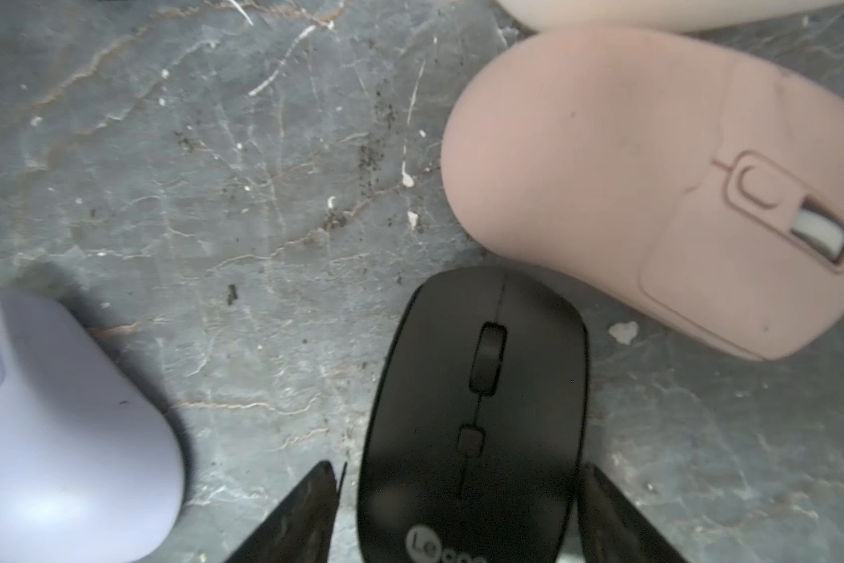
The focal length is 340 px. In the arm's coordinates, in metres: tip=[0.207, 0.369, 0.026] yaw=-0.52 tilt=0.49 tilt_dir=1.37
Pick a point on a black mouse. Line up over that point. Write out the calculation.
Black mouse: pixel (476, 425)
Going straight down, the gripper lands at: (462, 478)
Gap right in the picture ~ 0.005 m
Gap up in the picture ~ 0.018 m
Picture right, in the arm's axes = (cos(yaw), sin(yaw)) = (cos(-0.52), sin(-0.52)) = (0.868, -0.497)
Picture up, in the arm's axes = (-sin(yaw), cos(yaw)) = (0.497, 0.868)
Move = gap right * picture right + gap up * picture up = 0.005 * (0.868, -0.497) + 0.018 * (0.497, 0.868) = (0.013, 0.013) m
Goal = tip + move = (0.207, 0.369) + (0.013, 0.013) = (0.220, 0.382) m
Length of the move = sqrt(0.013**2 + 0.013**2) = 0.018 m
Lined up already (within 0.02 m)? 0.018 < 0.02, so yes
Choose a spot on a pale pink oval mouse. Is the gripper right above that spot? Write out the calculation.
Pale pink oval mouse: pixel (652, 165)
Going straight down, the gripper lands at: (462, 478)
Gap right in the picture ~ 0.043 m
Gap up in the picture ~ 0.074 m
Picture right, in the arm's axes = (cos(yaw), sin(yaw)) = (cos(-0.52), sin(-0.52)) = (0.868, -0.497)
Picture up, in the arm's axes = (-sin(yaw), cos(yaw)) = (0.497, 0.868)
Move = gap right * picture right + gap up * picture up = 0.043 * (0.868, -0.497) + 0.074 * (0.497, 0.868) = (0.074, 0.043) m
Goal = tip + move = (0.207, 0.369) + (0.074, 0.043) = (0.281, 0.412) m
Length of the move = sqrt(0.074**2 + 0.043**2) = 0.086 m
Lined up (within 0.02 m)? 0.086 >= 0.02, so no
